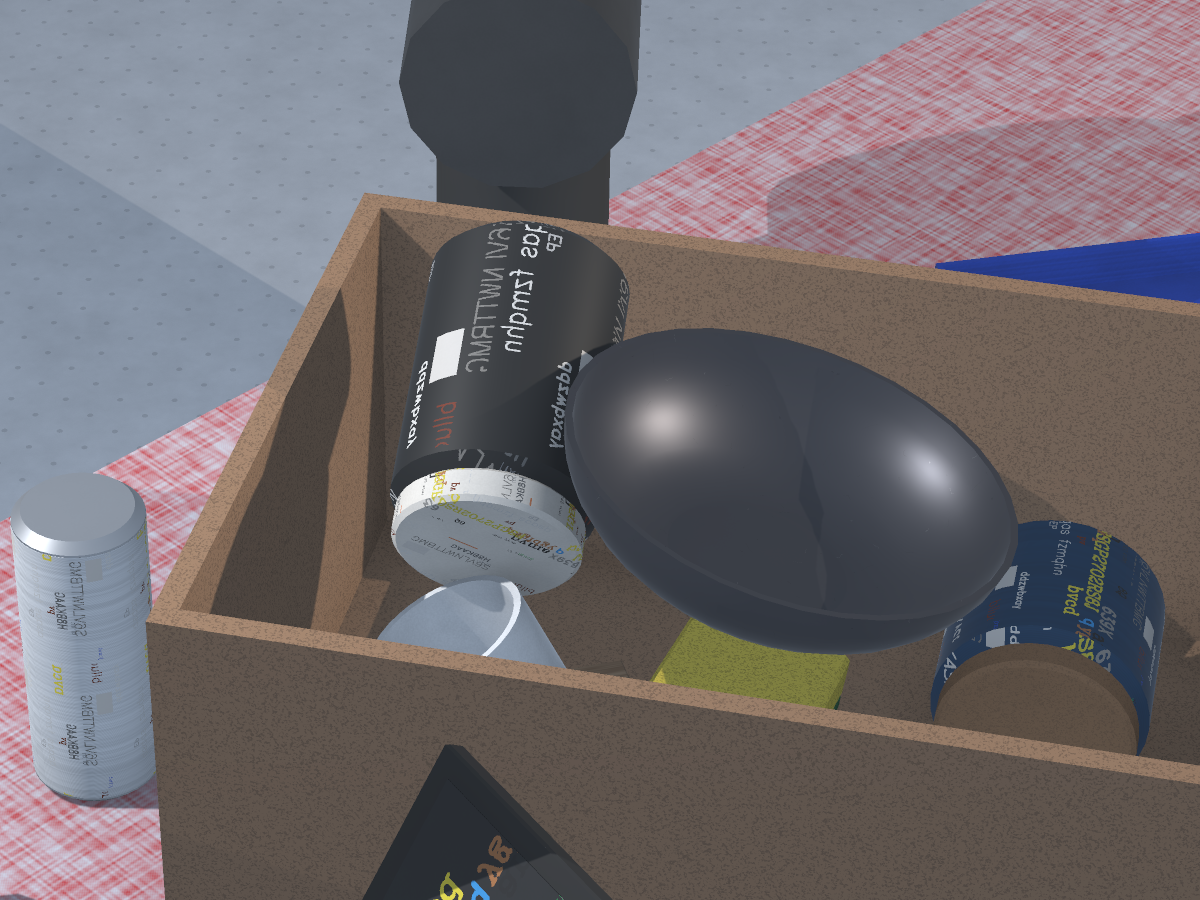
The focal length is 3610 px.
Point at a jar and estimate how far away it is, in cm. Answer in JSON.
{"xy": [1058, 645], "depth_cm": 143.4}
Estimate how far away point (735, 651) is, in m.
1.47
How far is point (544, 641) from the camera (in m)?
1.39
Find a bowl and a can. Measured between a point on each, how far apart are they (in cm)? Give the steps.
Bowl: pixel (785, 491), depth ≈ 144.3 cm
Can: pixel (85, 633), depth ≈ 142.2 cm
Offset in the image plane ≈ 28.2 cm
Depth offset = 144.3 - 142.2 = 2.1 cm
Total distance = √(offset in the image plane² + depth offset²) = √(28.2² + 2.1²) = 28.3 cm
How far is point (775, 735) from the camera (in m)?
1.27
